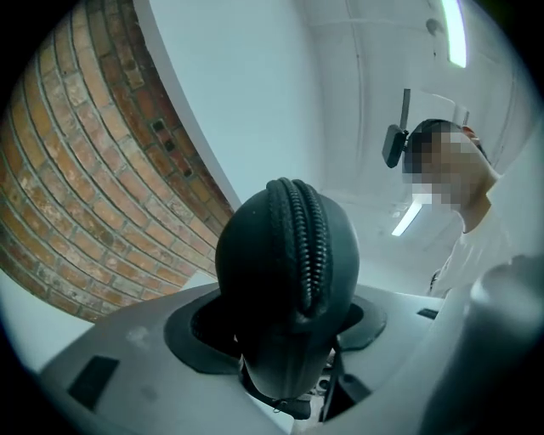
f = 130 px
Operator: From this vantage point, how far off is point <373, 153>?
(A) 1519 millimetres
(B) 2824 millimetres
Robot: (A) 1519 millimetres
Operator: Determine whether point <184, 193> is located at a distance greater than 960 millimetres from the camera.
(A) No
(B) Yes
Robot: (A) No
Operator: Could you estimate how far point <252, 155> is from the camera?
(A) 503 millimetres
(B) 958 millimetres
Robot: (A) 503 millimetres
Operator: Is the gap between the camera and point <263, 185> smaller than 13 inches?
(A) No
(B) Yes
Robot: (A) No
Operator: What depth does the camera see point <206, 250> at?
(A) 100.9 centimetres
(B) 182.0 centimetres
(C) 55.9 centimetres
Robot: (C) 55.9 centimetres
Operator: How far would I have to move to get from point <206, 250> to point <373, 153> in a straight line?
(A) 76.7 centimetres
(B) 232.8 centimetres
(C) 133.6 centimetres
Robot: (B) 232.8 centimetres
